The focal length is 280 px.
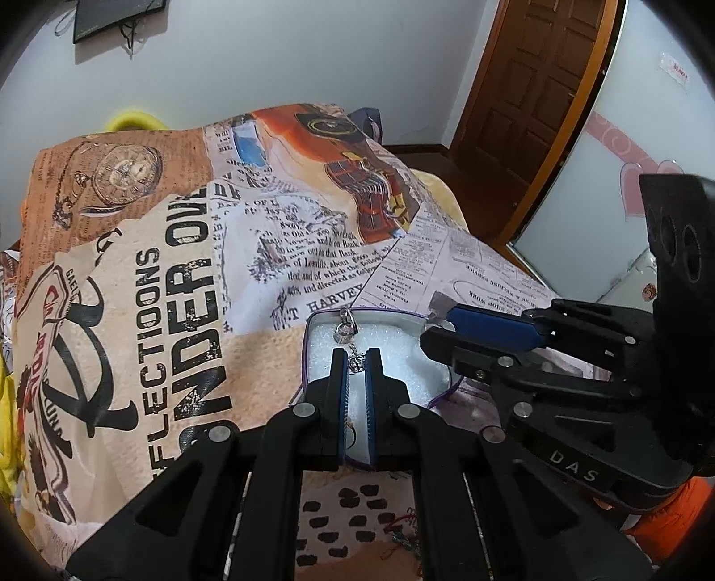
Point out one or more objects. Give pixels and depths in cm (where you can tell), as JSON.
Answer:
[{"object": "wooden door", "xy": [536, 90], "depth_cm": 106.9}, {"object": "red string bracelet", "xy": [402, 525]}, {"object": "silver charm", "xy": [344, 330], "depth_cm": 16.7}, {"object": "small purple-rimmed tin box", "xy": [322, 318], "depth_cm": 16.6}]

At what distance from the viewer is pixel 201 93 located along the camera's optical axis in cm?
79.5

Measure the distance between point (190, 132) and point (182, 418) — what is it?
641 millimetres

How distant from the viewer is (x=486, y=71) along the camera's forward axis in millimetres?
1273

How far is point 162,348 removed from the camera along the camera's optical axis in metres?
0.15

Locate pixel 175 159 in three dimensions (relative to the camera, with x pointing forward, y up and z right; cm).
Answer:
(33.7, 20.8, -29.6)

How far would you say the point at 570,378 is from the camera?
7.7 cm

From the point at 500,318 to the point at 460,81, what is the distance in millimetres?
2091

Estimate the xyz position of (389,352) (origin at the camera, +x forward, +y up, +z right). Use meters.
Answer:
(0.166, -0.040, 0.019)

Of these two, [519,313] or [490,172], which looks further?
[490,172]

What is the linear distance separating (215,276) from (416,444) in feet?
0.60

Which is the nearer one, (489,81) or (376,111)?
(376,111)

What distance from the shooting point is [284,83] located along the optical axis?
982mm

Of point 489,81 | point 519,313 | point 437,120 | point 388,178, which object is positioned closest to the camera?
point 519,313

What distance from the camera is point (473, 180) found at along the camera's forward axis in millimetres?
1771

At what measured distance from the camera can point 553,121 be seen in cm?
108.4

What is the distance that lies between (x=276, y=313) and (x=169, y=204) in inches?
6.53

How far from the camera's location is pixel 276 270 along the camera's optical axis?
0.659ft
